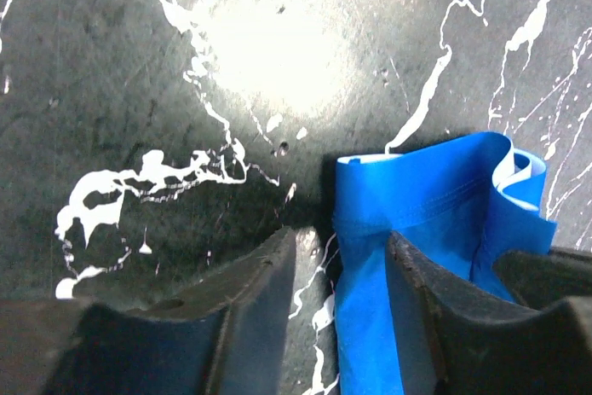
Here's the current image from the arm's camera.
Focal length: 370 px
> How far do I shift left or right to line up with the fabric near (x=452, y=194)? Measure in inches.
For the fabric: 2.0 inches right.
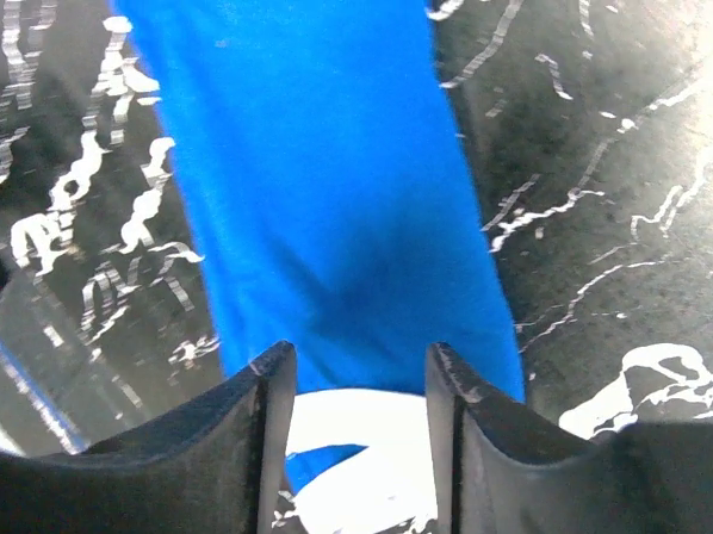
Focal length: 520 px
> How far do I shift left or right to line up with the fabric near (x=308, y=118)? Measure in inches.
For the fabric: 0.6 inches left.
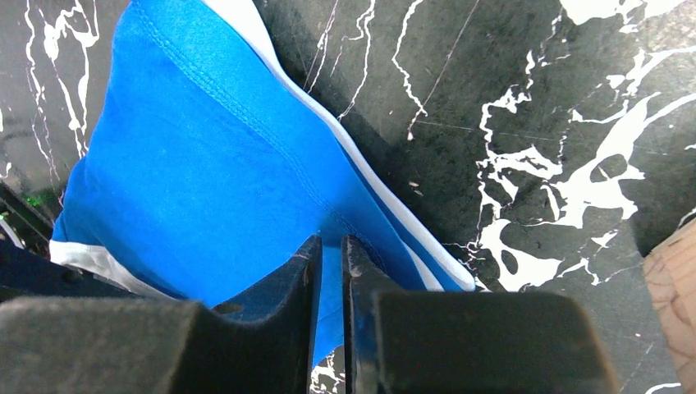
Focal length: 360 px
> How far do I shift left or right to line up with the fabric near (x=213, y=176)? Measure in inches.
For the fabric near (x=213, y=176): 2.2 inches left.
